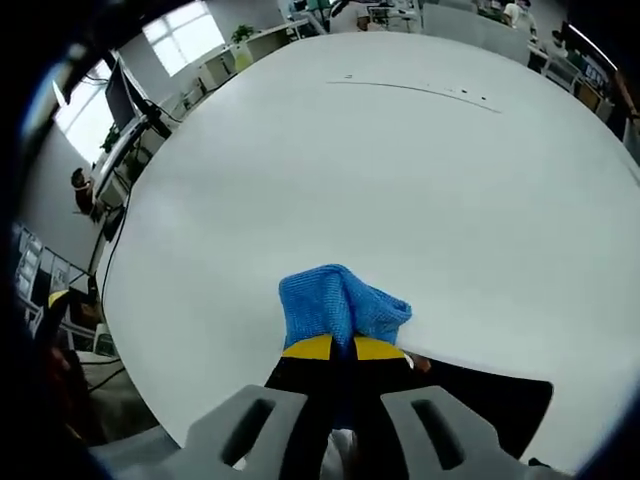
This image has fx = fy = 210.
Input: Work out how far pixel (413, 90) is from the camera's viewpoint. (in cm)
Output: Roughly 23.7 cm.
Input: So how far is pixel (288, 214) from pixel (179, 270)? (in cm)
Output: Around 14.6 cm.
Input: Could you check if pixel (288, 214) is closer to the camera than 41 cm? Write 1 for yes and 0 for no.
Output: 1
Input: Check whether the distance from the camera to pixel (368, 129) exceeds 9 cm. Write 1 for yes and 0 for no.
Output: 1
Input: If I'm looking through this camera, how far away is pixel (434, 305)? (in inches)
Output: Pixel (434, 305) sits about 5.2 in away.
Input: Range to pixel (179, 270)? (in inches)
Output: Depth: 7.6 in.
